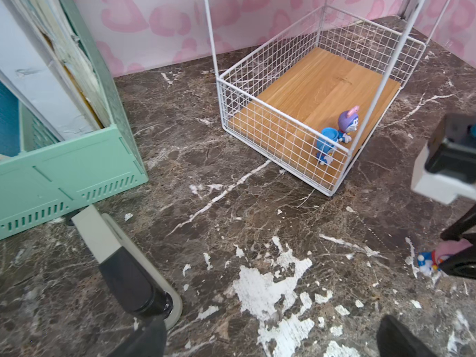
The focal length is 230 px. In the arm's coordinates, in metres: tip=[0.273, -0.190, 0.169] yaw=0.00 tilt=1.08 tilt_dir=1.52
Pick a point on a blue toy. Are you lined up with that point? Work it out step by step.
Blue toy: at (348, 118)
Where the gripper would land if it went straight down: (254, 349)
Gap right in the image ≈ 0.119 m
Gap up in the image ≈ 0.254 m
Image right, in the arm's axes = (cos(yaw), sin(yaw)) = (cos(0.00), sin(0.00)) = (1.000, 0.000)
Image up, in the arm's axes = (-sin(yaw), cos(yaw)) = (0.000, 1.000)
Move = gap right × image right + gap up × image up = 0.119 × (1.000, 0.000) + 0.254 × (0.000, 1.000) = (0.119, 0.254) m
Target = tip + move = (0.273, -0.190) + (0.119, 0.254) = (0.392, 0.064) m
Distance to move = √(0.119² + 0.254²) = 0.280 m
Lined up (within 0.02 m)? 0.280 ≥ 0.02, so no
